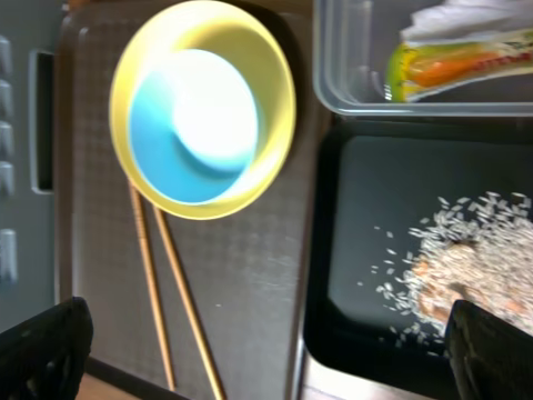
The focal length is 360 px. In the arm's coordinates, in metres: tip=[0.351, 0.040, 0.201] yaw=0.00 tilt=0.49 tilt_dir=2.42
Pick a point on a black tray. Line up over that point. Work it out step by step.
Black tray: at (394, 165)
Going straight down, the gripper lands at: (362, 214)
Error right in the image ≈ 0.023 m
Error up in the image ≈ 0.039 m
Image right, in the arm's axes = (cos(yaw), sin(yaw)) = (cos(0.00), sin(0.00)) = (1.000, 0.000)
Image up, in the arm's axes = (-sin(yaw), cos(yaw)) = (0.000, 1.000)
Move = error right × image right + error up × image up = 0.023 × (1.000, 0.000) + 0.039 × (0.000, 1.000) = (0.023, 0.039) m
New position = tip + move = (0.351, 0.040) + (0.023, 0.039) = (0.374, 0.079) m
Length of the move = √(0.023² + 0.039²) = 0.045 m
Lined up to begin with (within 0.02 m)? 0.045 ≥ 0.02, so no
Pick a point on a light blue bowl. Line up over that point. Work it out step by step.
Light blue bowl: at (192, 128)
Going straight down, the gripper lands at: (362, 214)
Error right in the image ≈ -0.155 m
Error up in the image ≈ 0.071 m
Image right, in the arm's axes = (cos(yaw), sin(yaw)) = (cos(0.00), sin(0.00)) = (1.000, 0.000)
Image up, in the arm's axes = (-sin(yaw), cos(yaw)) = (0.000, 1.000)
Move = error right × image right + error up × image up = -0.155 × (1.000, 0.000) + 0.071 × (0.000, 1.000) = (-0.155, 0.071) m
New position = tip + move = (0.351, 0.040) + (-0.155, 0.071) = (0.196, 0.111) m
Length of the move = √((-0.155)² + 0.071²) = 0.170 m
Lined up to begin with (within 0.02 m)? 0.170 ≥ 0.02, so no
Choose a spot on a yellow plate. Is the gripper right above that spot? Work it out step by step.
Yellow plate: at (212, 27)
Going straight down, the gripper lands at: (362, 214)
Error right in the image ≈ -0.128 m
Error up in the image ≈ 0.156 m
Image right, in the arm's axes = (cos(yaw), sin(yaw)) = (cos(0.00), sin(0.00)) = (1.000, 0.000)
Image up, in the arm's axes = (-sin(yaw), cos(yaw)) = (0.000, 1.000)
Move = error right × image right + error up × image up = -0.128 × (1.000, 0.000) + 0.156 × (0.000, 1.000) = (-0.128, 0.156) m
New position = tip + move = (0.351, 0.040) + (-0.128, 0.156) = (0.223, 0.196) m
Length of the move = √((-0.128)² + 0.156²) = 0.202 m
Lined up (within 0.02 m)? 0.202 ≥ 0.02, so no
